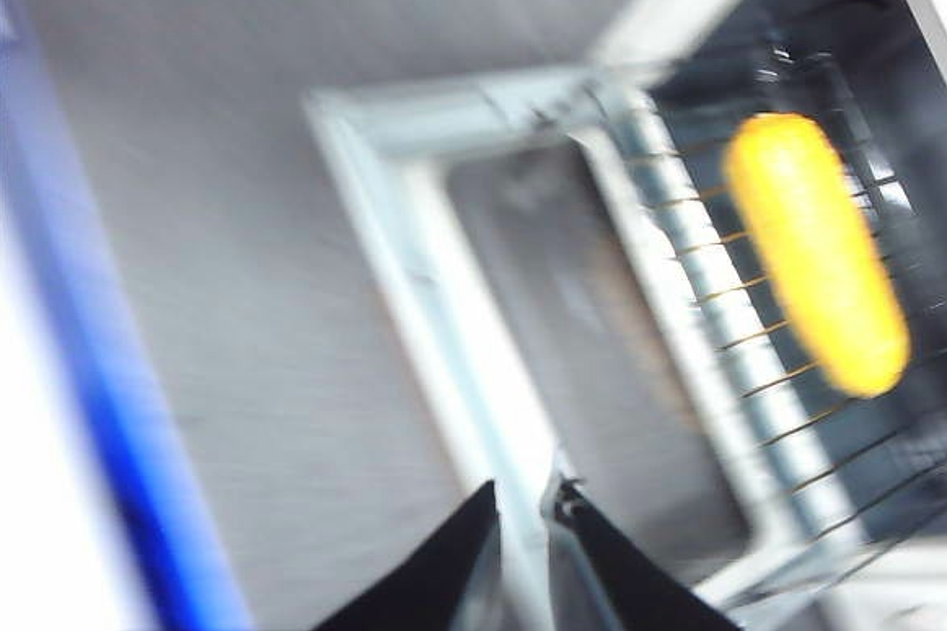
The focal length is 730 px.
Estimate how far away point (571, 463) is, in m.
0.372
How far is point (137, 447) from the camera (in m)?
0.300
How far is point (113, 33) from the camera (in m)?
0.335
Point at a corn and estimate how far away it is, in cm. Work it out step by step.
Position in the image: (817, 269)
Endpoints: (758, 115), (881, 394)
Size in pixels = sqrt((881 - 758)^2 + (394 - 115)^2) = 305 px
Physical size ≈ 13.7 cm
Depth = focal length * physical size / size in pixels = 730 * 13.7 / 305 = 32.8 cm
